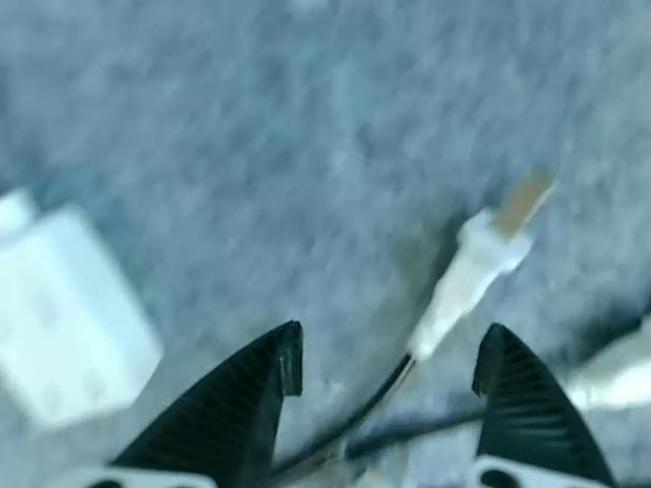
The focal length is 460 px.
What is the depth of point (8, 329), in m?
0.108
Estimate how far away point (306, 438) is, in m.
0.147
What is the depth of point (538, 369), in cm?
9.8
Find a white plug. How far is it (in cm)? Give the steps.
Location: (82, 350)
Edges: (80, 211), (80, 420)
Span in pixels = 420 − 211 = 209 px
Physical span ≈ 5.3 cm
Depth = focal length × physical span / span in pixels = 460 × 5.3 / 209 = 11.7 cm
